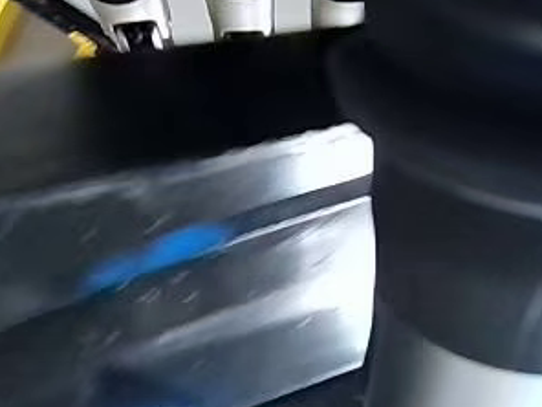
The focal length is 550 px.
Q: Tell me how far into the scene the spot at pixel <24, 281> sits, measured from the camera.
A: Looks like 8.9 cm.
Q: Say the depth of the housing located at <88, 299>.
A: 10.1 cm from the camera.
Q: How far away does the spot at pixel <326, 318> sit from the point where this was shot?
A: Depth: 12.4 cm.
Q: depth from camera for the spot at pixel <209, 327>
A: It's about 12.6 cm away.
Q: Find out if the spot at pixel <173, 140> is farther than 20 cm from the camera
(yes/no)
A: no
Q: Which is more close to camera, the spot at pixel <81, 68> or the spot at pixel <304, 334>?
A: The nearer one is the spot at pixel <81, 68>.
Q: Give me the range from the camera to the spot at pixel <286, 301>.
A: Roughly 12.5 cm.
